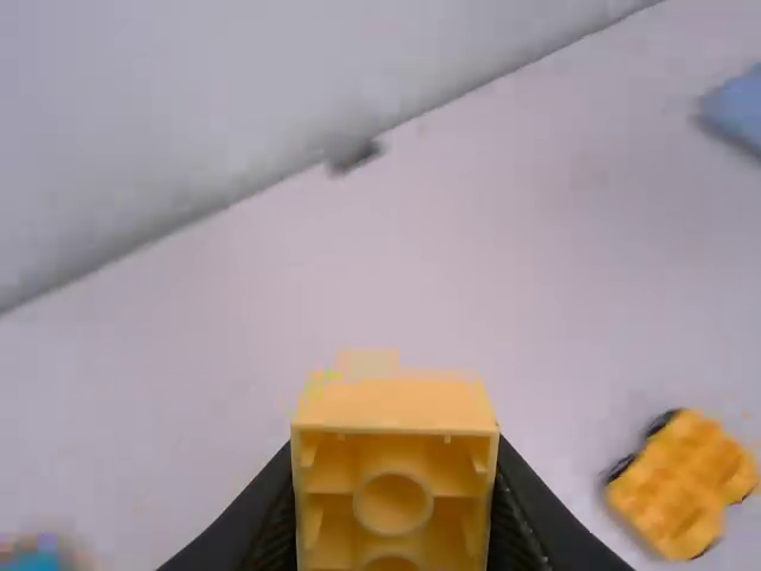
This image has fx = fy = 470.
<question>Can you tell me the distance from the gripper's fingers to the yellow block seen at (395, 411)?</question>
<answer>27 mm</answer>
